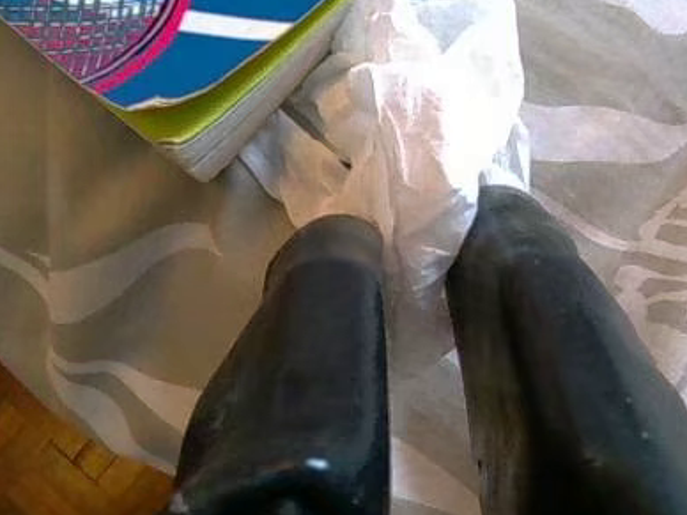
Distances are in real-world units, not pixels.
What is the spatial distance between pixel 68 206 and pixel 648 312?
0.358ft

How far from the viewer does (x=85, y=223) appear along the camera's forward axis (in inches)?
5.52

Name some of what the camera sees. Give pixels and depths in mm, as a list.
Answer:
- crumpled white tissue (411, 99): 115 mm

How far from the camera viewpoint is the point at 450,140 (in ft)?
0.36

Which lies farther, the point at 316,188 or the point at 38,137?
the point at 38,137

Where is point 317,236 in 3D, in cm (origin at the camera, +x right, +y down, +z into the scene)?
(-0.4, -0.3, 10.3)

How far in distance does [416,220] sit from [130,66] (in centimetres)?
5.4

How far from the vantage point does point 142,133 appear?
118mm

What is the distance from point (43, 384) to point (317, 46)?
10.1cm

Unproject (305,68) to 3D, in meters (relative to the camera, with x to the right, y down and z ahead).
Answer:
(-0.006, -0.031, 0.120)

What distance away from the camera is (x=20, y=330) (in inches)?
6.28

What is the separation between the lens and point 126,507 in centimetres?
66.2

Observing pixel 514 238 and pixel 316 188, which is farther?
pixel 316 188

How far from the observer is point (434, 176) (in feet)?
0.35

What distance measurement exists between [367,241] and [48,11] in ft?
0.23

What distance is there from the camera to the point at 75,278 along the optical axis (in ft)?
0.48

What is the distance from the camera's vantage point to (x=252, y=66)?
116 millimetres

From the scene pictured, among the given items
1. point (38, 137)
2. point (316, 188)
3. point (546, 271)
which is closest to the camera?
point (546, 271)
